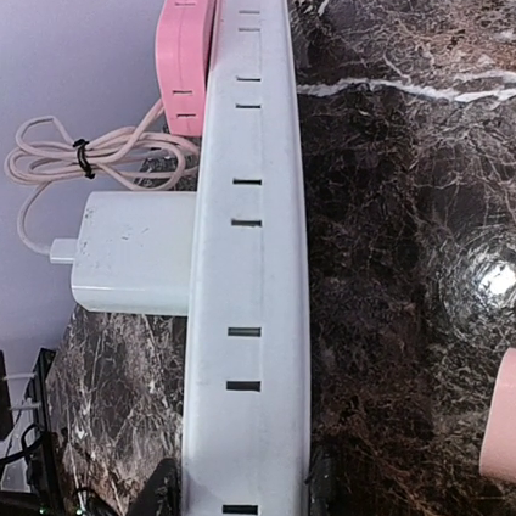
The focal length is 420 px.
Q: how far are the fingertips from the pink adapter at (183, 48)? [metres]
About 0.131 m
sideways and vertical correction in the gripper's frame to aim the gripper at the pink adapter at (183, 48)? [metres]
Left by 0.020 m; up by 0.098 m
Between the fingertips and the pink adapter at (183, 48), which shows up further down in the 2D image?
The fingertips
